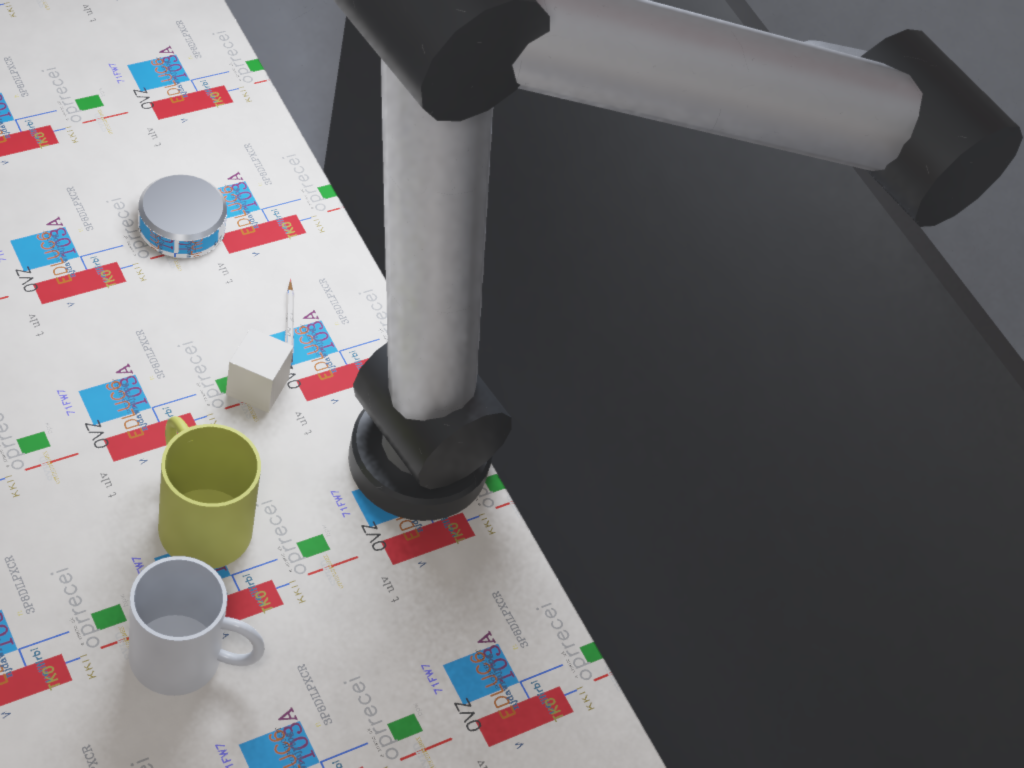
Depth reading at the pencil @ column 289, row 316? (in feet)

approx. 5.6ft

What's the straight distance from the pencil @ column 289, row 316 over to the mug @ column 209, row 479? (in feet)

approx. 0.7ft

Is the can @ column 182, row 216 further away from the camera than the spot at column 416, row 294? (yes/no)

yes

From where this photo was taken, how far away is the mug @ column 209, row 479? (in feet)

approx. 5.2ft

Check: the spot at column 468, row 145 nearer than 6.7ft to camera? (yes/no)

yes

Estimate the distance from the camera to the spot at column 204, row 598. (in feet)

approx. 4.9ft

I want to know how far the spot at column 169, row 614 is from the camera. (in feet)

approx. 5.0ft

